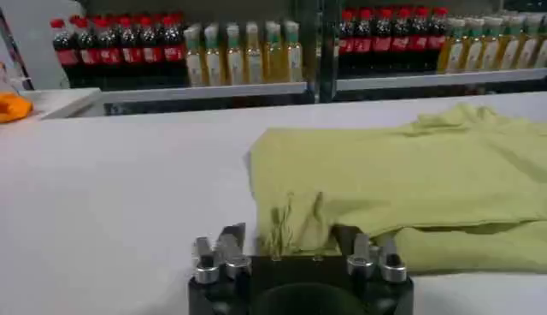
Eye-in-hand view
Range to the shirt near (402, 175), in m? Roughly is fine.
It's about 0.33 m away.
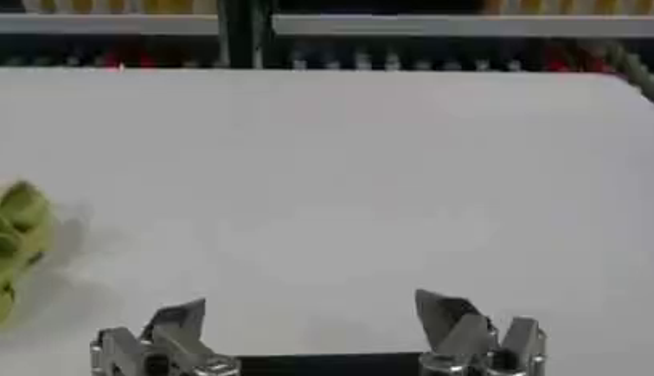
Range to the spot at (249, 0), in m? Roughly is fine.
It's about 0.98 m away.
